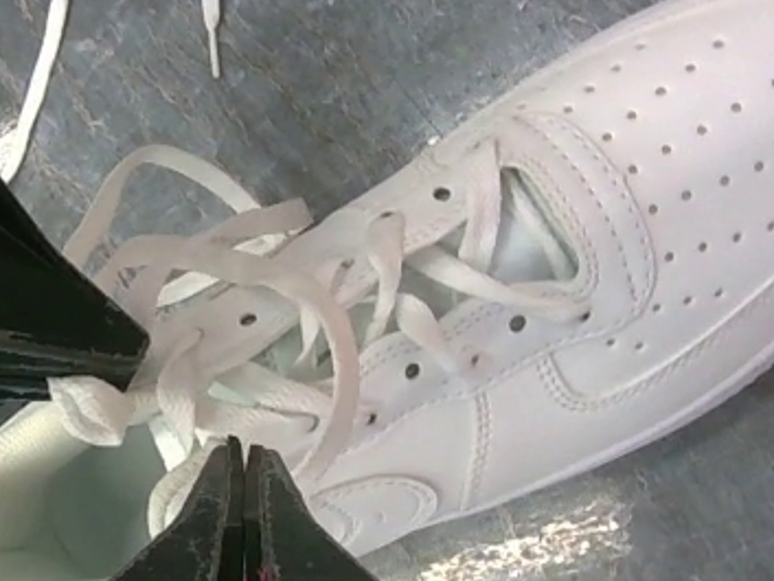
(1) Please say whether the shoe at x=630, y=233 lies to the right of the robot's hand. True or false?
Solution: True.
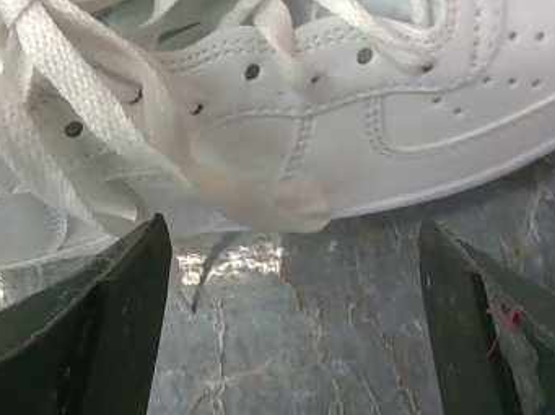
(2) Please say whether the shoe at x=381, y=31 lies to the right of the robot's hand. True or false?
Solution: True.
